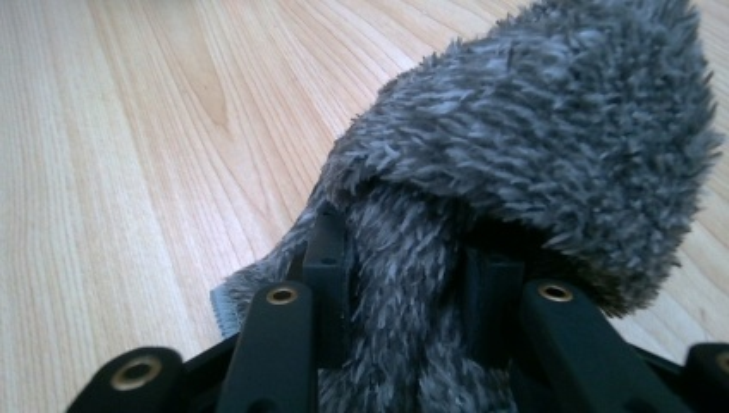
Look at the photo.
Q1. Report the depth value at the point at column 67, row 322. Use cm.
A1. 13.1 centimeters.

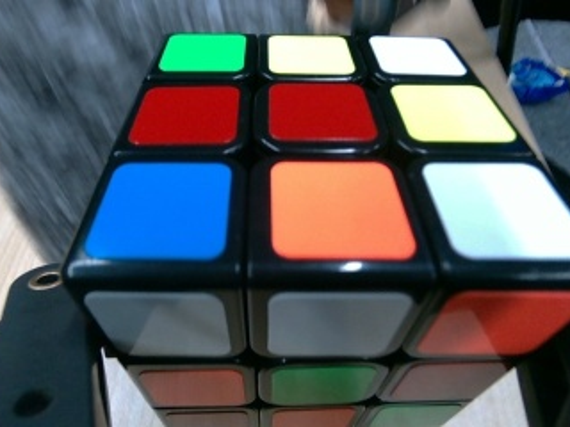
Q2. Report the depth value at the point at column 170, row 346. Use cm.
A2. 6.3 centimeters.

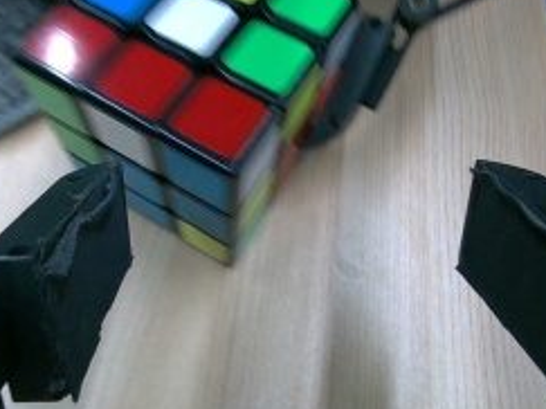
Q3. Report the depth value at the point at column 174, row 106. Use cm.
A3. 9.7 centimeters.

